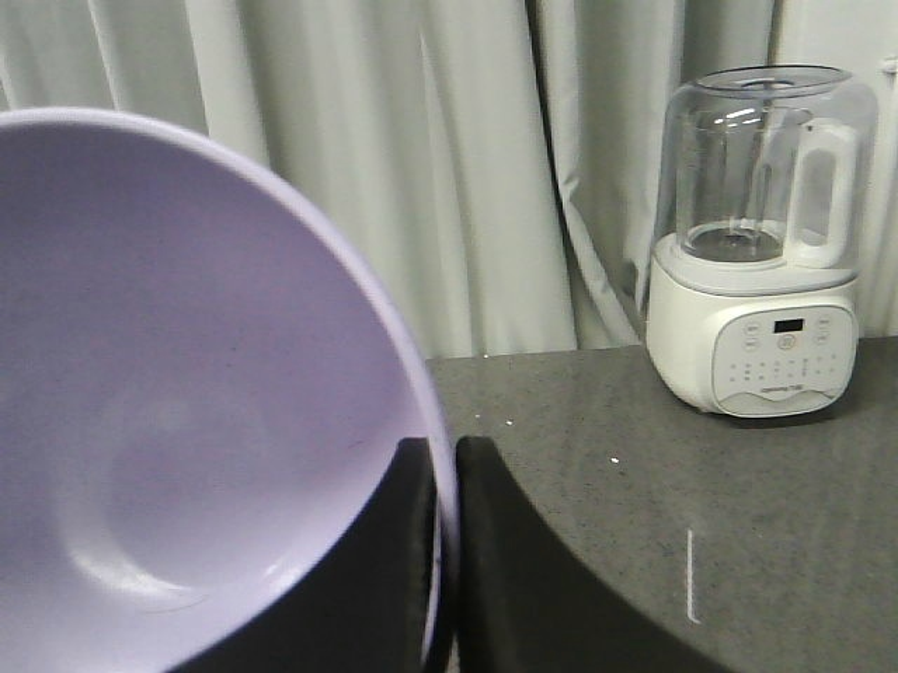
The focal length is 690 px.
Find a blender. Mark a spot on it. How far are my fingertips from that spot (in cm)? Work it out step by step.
Where the fingertips would meet: pixel (447, 486), depth ≈ 12.0 cm
Blender: pixel (758, 279), depth ≈ 71.5 cm
Forward = object depth - fingertip depth = 71.5 - 12.0 = 59.5 cm
Right of the fingertips ≈ 32.0 cm
Down from the fingertips ≈ -6.6 cm
Total distance = √(forward² + right² + down²) = √(59.5² + 32.0² + (-6.6)²) = 67.9 cm
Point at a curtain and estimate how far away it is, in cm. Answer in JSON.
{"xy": [421, 168], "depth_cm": 87.7}
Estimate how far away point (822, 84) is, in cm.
70.4
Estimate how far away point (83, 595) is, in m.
0.159
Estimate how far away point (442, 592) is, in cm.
10.5
